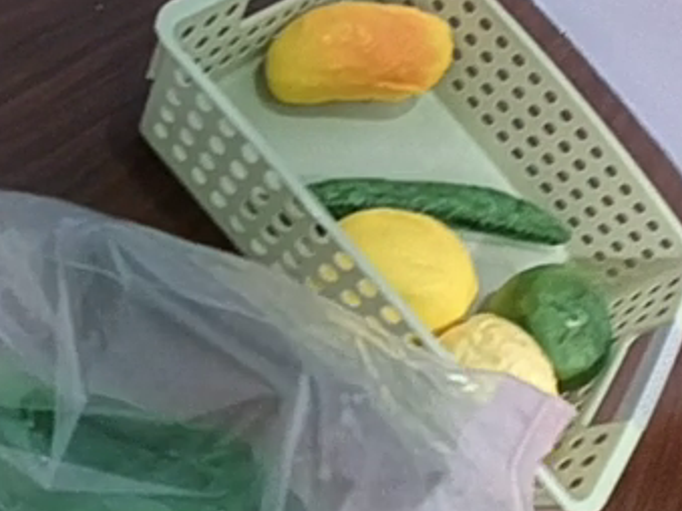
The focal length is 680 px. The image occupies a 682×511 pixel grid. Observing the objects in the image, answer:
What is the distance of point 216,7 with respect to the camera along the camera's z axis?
287mm

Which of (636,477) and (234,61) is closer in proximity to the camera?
(234,61)

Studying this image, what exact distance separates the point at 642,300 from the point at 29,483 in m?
0.36

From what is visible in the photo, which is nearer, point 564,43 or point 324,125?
point 324,125

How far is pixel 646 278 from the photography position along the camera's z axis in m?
0.42

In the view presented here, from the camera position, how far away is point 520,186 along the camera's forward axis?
445mm

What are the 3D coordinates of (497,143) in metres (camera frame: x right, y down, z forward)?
(0.105, -0.072, 0.437)

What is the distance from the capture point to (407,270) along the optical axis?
0.998 ft

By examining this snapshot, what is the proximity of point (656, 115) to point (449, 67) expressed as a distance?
30.1 centimetres

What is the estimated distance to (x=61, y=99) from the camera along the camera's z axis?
0.32 m

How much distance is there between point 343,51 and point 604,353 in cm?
22.3

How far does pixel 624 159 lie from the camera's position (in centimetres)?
39.3

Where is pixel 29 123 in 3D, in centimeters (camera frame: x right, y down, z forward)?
(-15.5, -6.5, 30.7)

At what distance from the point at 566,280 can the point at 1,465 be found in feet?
0.97

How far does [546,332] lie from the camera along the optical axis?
0.35 meters

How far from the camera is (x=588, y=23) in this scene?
0.60 meters

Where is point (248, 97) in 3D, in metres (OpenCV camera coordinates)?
(-0.052, -0.090, 0.374)

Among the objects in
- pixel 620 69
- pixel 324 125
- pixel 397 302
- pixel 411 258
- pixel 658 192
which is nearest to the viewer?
pixel 397 302

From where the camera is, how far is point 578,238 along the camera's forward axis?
1.433 feet

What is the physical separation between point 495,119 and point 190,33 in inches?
8.64

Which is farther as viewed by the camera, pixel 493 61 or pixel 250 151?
pixel 493 61

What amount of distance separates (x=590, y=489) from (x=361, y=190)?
0.614 feet

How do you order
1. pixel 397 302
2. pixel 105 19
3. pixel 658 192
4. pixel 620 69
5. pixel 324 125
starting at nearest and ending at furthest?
pixel 397 302 → pixel 105 19 → pixel 324 125 → pixel 658 192 → pixel 620 69
